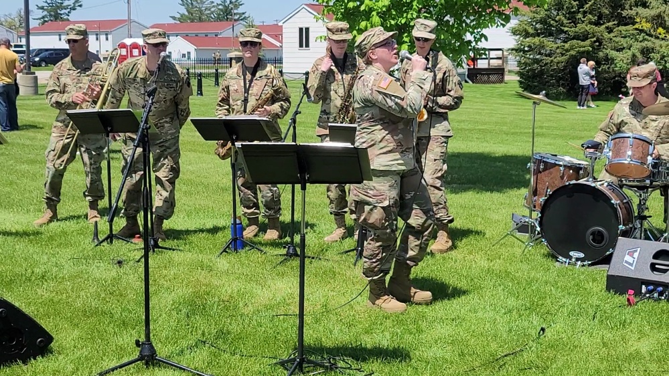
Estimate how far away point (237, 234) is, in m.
8.359
